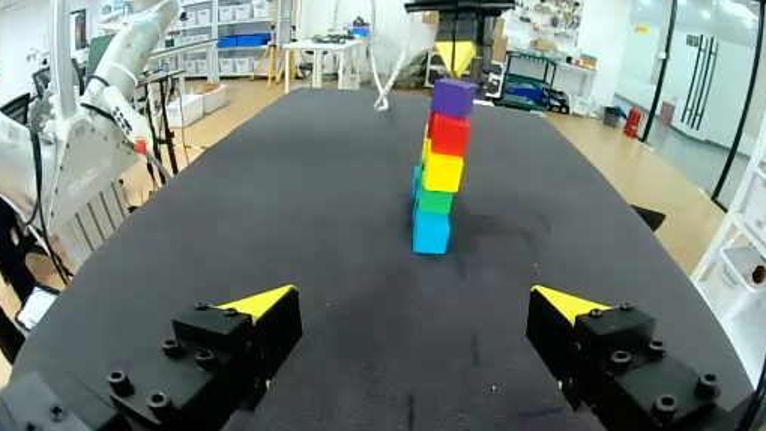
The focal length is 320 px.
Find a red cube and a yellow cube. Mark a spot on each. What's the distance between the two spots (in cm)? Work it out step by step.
Red cube: at (448, 131), depth ≈ 26.9 cm
Yellow cube: at (443, 168), depth ≈ 27.7 cm
Gap across the image ≈ 3.2 cm
Depth gap = 27.7 - 26.9 = 0.8 cm
Distance = √(gap across the image² + depth gap²) = √(3.2² + 0.8²) = 3.3 cm
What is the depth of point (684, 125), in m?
3.11
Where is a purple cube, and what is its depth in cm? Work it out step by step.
Pixel: (454, 93)
Edges: (433, 93), (471, 102)
Size in the image = √((471 - 433)² + (102 - 93)²) = 39 px
Actual size ≈ 3.4 cm
Depth = focal length · actual size / size in the image = 320 · 3.4 / 39 = 27.9 cm
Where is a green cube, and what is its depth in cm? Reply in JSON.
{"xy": [434, 201], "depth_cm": 28.8}
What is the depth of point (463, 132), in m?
0.27
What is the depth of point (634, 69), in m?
4.03
